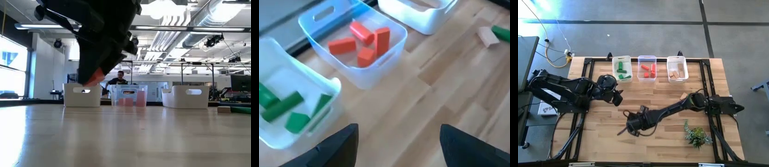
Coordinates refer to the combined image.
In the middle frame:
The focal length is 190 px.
If the hand keeps moving straight where it points, how far until the fingertips are level with the bins at column 276, row 106?
21.8 cm
Relative to the TCP, is the bins at column 276, row 106 off to the right?
nope
